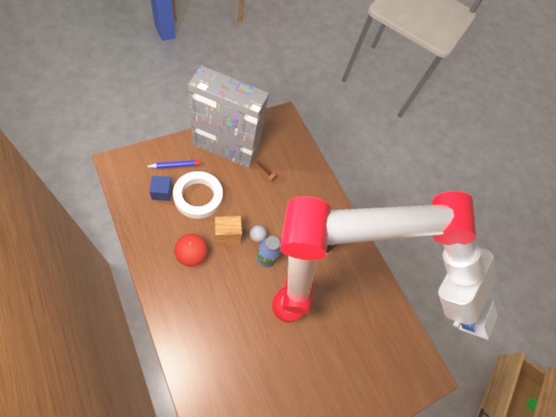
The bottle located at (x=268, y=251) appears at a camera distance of 793 millimeters.
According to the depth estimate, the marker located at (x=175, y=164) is 927 millimeters from the camera.
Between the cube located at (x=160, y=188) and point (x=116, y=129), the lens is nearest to the cube located at (x=160, y=188).
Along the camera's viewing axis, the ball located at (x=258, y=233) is 855 millimeters out.
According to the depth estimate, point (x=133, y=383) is 1148 millimeters from the camera.
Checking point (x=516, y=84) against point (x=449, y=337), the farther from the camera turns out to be point (x=516, y=84).
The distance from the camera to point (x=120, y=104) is 1886 millimeters.
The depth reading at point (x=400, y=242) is 1796 millimeters.
